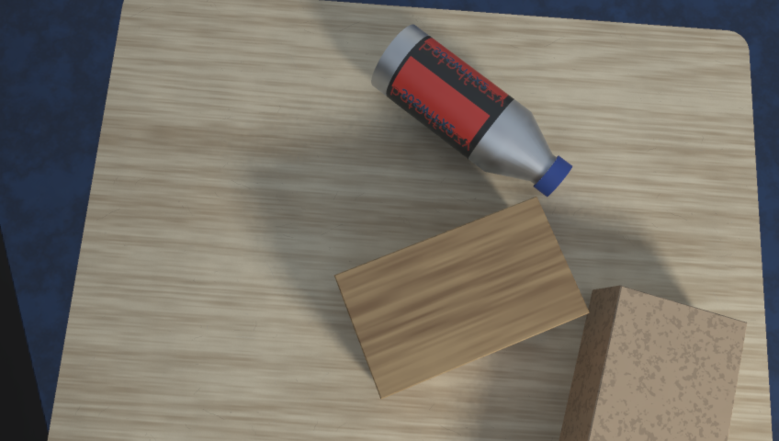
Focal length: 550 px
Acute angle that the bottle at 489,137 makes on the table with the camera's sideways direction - 39°
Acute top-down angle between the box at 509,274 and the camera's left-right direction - 22°
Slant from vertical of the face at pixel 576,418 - 0°
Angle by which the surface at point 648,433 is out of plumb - 90°
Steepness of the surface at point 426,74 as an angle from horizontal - 16°
